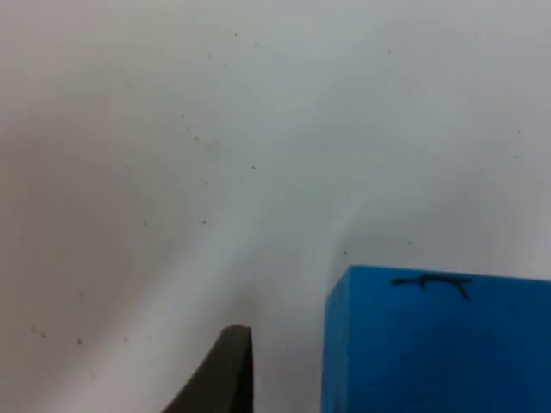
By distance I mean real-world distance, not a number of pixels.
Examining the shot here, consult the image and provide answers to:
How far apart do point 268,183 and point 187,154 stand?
2.8 centimetres

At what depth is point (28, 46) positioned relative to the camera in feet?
0.60

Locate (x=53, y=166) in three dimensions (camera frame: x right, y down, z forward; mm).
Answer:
(-71, -18, 169)

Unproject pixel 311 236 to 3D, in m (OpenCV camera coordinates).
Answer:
(0.012, 0.005, 0.165)

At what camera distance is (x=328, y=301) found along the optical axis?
0.15 meters

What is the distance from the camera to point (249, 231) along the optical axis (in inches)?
6.46

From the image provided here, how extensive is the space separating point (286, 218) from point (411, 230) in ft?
0.13

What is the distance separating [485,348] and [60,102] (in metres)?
0.15

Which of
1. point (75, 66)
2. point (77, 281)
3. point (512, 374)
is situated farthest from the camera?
point (75, 66)

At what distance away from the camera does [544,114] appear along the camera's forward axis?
180mm

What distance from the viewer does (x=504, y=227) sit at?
16.7 centimetres

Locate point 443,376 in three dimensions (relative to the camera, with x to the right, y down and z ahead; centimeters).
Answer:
(3.3, 3.1, 10.4)

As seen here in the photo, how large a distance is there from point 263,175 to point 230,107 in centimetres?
2.7

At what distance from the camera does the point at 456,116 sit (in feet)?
0.59

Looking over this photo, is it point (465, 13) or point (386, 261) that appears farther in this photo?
point (465, 13)

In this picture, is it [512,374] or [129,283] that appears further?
[129,283]

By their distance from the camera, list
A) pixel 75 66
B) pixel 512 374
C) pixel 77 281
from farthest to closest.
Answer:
pixel 75 66, pixel 77 281, pixel 512 374

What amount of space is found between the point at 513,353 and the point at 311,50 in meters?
0.12

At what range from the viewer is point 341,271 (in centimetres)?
16.2

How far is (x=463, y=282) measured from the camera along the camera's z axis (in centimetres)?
11.3

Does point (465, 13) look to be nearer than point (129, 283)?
No

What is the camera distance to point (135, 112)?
17.6 cm

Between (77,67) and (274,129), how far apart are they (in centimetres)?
7.1
